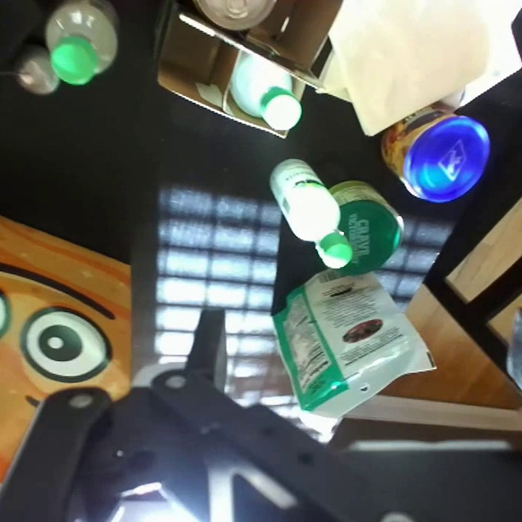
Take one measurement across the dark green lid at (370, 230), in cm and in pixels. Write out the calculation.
Physical size ≈ 7.8 cm
Edge pixels: (370, 271), (371, 200)
Size in the image = √((371 − 370)² + (271 − 200)²) = 71 px
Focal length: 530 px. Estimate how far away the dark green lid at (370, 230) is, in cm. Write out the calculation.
Depth = focal length × physical size / size in the image = 530 × 7.8 / 71 = 58.2 cm
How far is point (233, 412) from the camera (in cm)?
9.7
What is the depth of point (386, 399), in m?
1.969
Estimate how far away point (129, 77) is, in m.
0.489
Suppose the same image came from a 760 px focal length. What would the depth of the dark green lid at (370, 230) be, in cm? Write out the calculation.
Depth = focal length × physical size / size in the image = 760 × 7.8 / 71 = 83.5 cm
